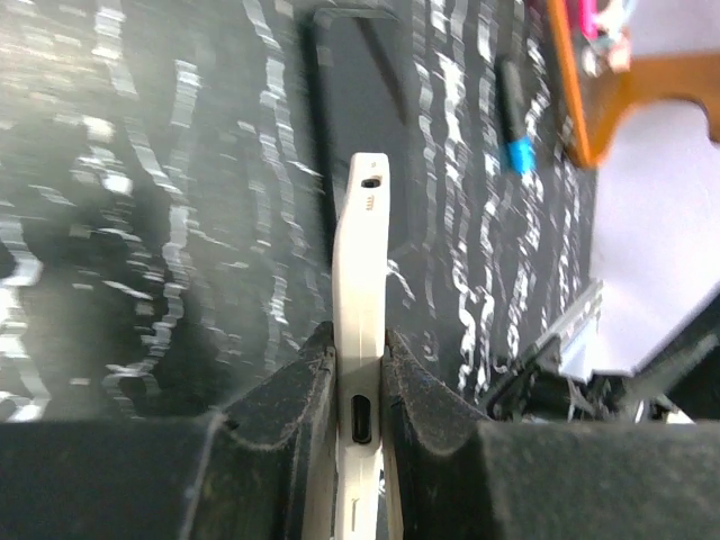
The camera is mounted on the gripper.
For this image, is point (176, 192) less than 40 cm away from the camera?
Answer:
Yes
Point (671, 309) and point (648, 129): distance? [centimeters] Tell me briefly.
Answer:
Point (648, 129) lies at a distance from point (671, 309) of about 27.3 cm.
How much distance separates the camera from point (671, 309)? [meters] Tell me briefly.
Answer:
The distance between the lens and point (671, 309) is 0.730 m.
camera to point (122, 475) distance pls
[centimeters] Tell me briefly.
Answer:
The camera sees point (122, 475) at a depth of 3.1 cm.
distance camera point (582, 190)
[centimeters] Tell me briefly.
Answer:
From the viewpoint of this photo, point (582, 190) is 65.0 cm away.
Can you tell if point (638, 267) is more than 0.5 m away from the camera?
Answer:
Yes
